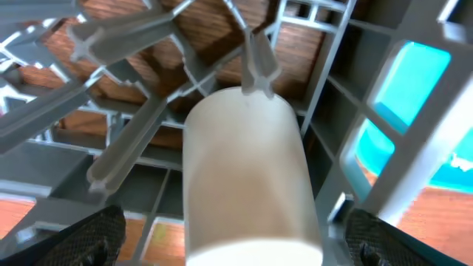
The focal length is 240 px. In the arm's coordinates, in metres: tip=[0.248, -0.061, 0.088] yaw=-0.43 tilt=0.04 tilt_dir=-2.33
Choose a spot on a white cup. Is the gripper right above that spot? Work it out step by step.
White cup: pixel (247, 170)
Where the gripper would land: (235, 218)
Error right in the image ~ 0.005 m
Error up in the image ~ 0.014 m
Image right, in the arm's axes = (cos(yaw), sin(yaw)) = (cos(-0.43), sin(-0.43)) = (0.909, -0.417)
Image up, in the arm's axes = (-sin(yaw), cos(yaw)) = (0.417, 0.909)
Move = error right * image right + error up * image up = 0.005 * (0.909, -0.417) + 0.014 * (0.417, 0.909) = (0.010, 0.011) m
Goal = tip + move = (0.248, -0.061) + (0.010, 0.011) = (0.258, -0.050) m
Distance to move = sqrt(0.010**2 + 0.011**2) = 0.015 m
Lined up (within 0.02 m)? 0.015 < 0.02, so yes
